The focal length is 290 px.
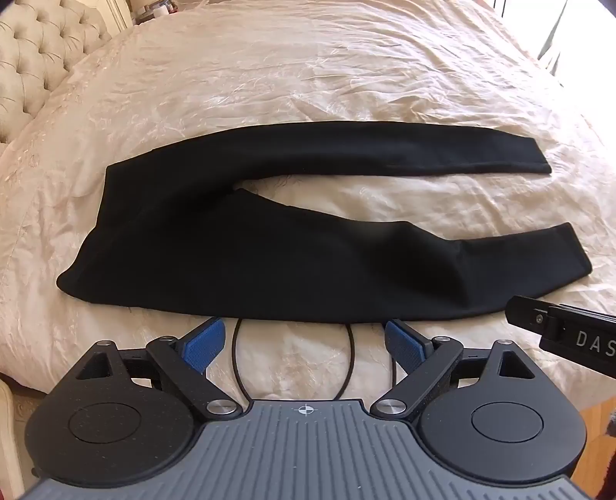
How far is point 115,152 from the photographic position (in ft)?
1.560

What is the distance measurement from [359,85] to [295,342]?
18.96 inches

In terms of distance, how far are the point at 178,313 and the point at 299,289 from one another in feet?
0.483

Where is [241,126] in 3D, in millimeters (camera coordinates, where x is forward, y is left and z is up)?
(450, 111, 225)

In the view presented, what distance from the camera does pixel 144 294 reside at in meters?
0.317

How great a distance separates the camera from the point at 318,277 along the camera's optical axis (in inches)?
12.45

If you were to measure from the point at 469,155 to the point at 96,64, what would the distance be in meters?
1.189

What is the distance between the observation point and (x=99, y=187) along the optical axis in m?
0.444

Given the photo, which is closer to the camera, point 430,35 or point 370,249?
point 370,249

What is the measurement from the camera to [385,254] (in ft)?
1.054

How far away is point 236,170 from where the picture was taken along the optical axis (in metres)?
0.390

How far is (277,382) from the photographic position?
0.259 m

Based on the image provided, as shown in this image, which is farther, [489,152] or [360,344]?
[489,152]

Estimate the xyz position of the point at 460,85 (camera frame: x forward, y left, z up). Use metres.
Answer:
(0.475, -0.342, 0.376)

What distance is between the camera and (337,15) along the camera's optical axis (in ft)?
2.399

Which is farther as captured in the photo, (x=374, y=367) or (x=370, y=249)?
(x=370, y=249)

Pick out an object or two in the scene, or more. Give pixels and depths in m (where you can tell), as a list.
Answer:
- curtain (554, 46)
- tufted cream headboard (35, 65)
- cream bedspread (308, 77): 0.505 m

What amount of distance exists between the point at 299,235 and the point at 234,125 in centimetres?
26.1
